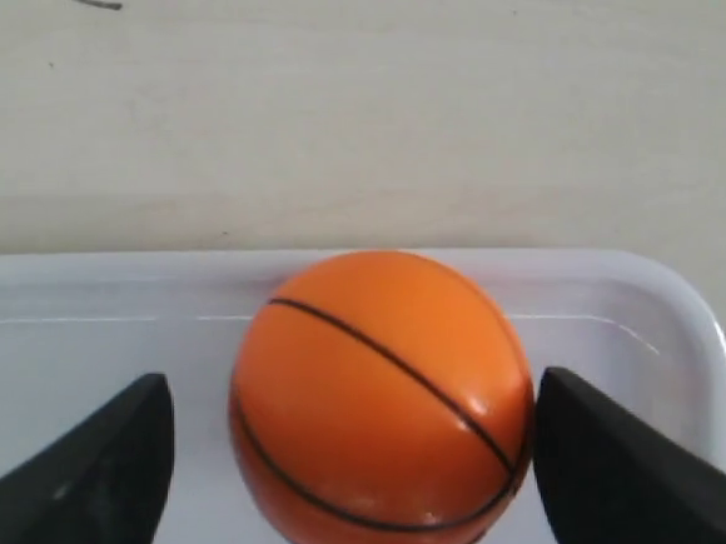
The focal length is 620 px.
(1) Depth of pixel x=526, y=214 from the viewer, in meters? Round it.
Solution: Roughly 0.15 m.
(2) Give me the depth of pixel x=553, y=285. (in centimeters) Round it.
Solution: Roughly 15 cm.
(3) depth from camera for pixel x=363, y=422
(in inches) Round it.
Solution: Roughly 4 in.
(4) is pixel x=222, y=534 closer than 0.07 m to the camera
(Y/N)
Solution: N.
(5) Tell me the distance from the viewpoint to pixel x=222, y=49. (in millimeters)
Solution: Roughly 154 mm.
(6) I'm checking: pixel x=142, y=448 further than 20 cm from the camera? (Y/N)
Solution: N.
